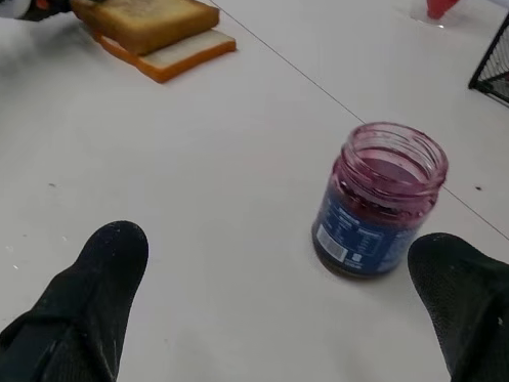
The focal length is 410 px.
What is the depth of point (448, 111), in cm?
37.8
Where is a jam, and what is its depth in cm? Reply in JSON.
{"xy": [378, 199], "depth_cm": 19.4}
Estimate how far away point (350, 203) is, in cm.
20.5
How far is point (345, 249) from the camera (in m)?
0.223
